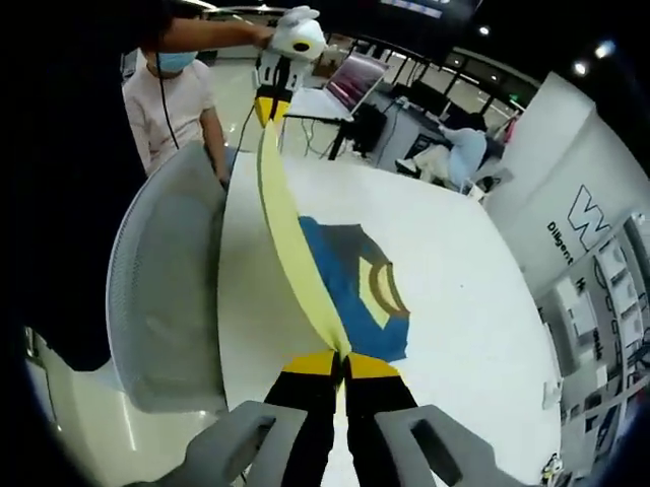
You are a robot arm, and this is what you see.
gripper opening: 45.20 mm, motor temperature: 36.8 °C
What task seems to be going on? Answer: folding a shirt
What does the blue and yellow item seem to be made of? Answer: fabric
what depth is pixel column 291, row 341 at Answer: about 315 mm
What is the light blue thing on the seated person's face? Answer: a face mask
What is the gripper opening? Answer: 45.20 mm
